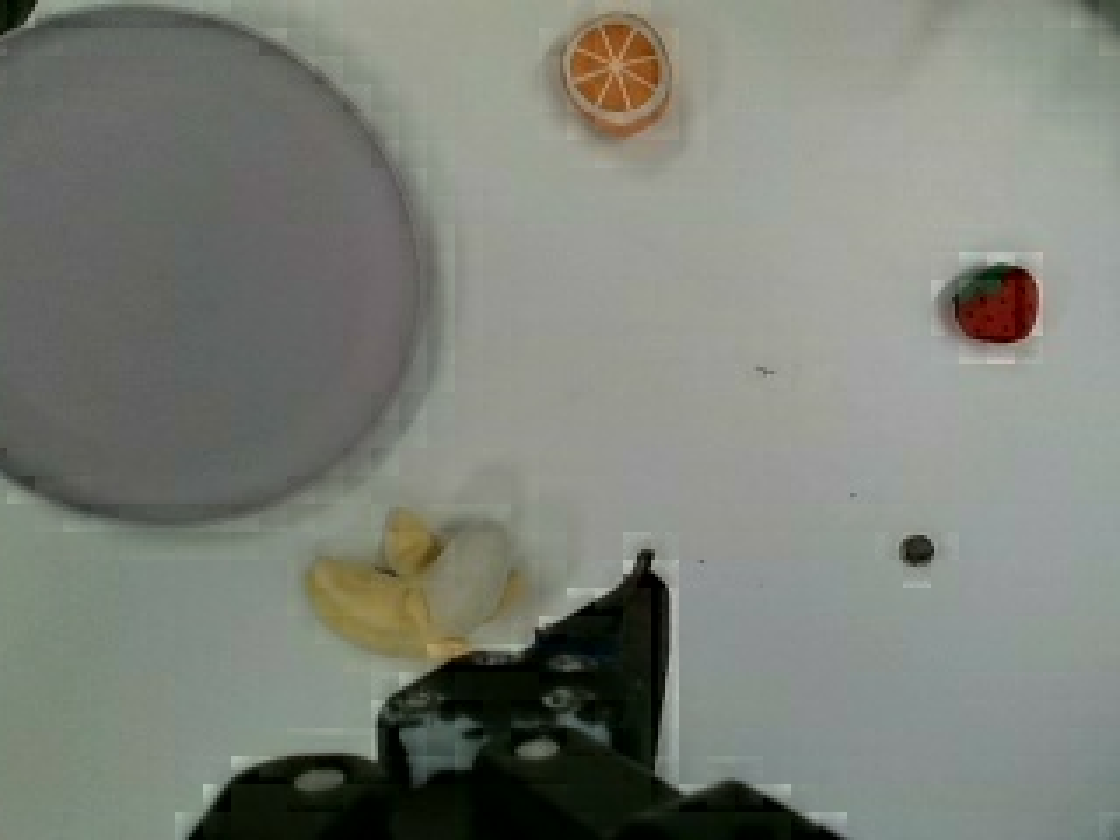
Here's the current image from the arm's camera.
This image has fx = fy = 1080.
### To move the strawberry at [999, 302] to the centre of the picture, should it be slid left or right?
left

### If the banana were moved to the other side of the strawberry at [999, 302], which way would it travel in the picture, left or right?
right

